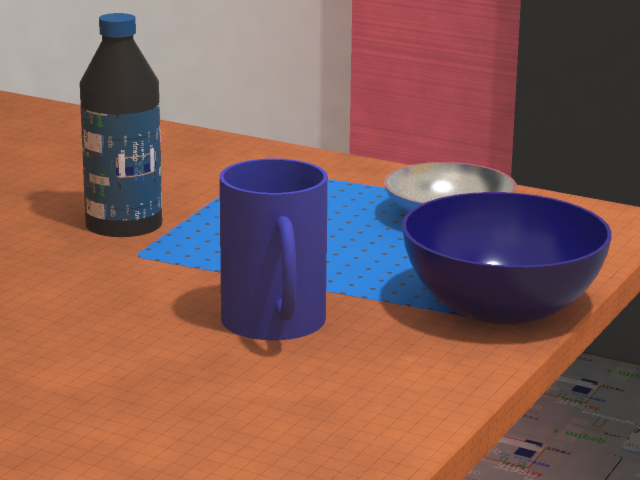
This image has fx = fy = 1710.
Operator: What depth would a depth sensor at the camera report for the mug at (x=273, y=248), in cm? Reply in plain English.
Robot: Around 123 cm.
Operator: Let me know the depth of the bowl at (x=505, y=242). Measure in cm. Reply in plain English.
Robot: The bowl at (x=505, y=242) sits about 137 cm away.
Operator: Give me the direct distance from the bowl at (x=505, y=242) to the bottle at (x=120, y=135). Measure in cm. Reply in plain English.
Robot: About 33 cm, straight-line.
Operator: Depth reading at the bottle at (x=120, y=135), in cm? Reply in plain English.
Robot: That's 141 cm.
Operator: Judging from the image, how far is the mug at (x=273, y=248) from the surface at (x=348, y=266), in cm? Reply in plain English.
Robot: My estimate is 17 cm.
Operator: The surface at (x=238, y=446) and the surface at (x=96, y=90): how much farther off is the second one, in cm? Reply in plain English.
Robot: 30 cm, approximately.
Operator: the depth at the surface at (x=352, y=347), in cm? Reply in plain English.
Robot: Approximately 125 cm.
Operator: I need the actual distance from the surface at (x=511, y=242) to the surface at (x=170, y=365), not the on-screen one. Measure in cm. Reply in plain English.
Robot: Roughly 31 cm in a straight line.
